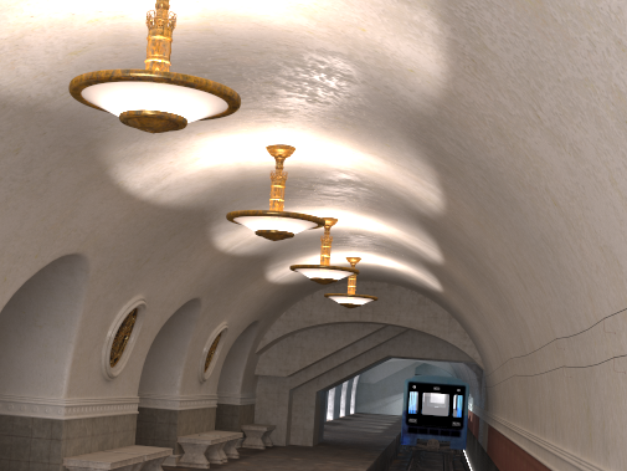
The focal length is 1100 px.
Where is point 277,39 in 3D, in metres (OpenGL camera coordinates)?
(-0.25, 1.33, -7.61)

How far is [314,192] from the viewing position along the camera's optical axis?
13.9 meters

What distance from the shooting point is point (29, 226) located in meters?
10.2

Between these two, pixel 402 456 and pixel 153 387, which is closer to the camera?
pixel 153 387

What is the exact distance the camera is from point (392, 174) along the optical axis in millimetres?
11268

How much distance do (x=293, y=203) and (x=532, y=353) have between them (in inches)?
156

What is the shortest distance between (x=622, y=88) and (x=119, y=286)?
1021 cm

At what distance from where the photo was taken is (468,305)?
1869cm

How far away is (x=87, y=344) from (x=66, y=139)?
4.92m

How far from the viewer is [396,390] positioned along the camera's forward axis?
2464 inches

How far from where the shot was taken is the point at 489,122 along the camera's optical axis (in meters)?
6.78

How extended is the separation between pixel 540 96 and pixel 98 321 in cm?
924

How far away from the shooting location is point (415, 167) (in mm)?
10213

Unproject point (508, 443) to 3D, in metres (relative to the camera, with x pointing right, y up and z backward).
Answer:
(3.16, -3.38, -18.06)

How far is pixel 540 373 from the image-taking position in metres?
11.8

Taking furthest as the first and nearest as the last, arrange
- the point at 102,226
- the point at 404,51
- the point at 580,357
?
the point at 102,226 → the point at 580,357 → the point at 404,51

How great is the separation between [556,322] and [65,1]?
478 centimetres

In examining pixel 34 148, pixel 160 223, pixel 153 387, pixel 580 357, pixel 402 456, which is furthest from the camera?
pixel 402 456

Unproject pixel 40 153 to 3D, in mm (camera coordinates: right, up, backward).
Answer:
(-2291, 691, -9145)

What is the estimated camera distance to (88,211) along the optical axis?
11108 mm

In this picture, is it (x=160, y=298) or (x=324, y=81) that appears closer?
(x=324, y=81)

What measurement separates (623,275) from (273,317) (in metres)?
19.4

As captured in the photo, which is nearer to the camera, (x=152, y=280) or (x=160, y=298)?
(x=152, y=280)
